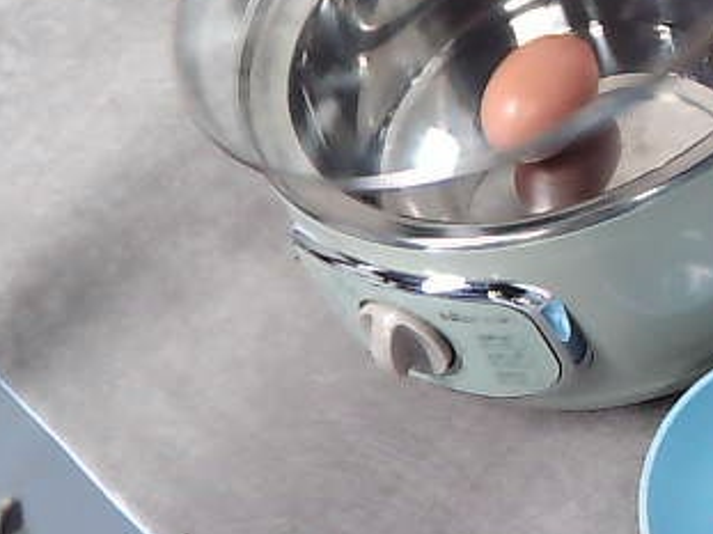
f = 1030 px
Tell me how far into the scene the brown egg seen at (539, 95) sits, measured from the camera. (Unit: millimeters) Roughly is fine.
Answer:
416 millimetres
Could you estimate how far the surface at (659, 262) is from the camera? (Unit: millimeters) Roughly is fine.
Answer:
327 millimetres
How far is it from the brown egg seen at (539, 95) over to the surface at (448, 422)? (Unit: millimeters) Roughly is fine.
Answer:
145 millimetres
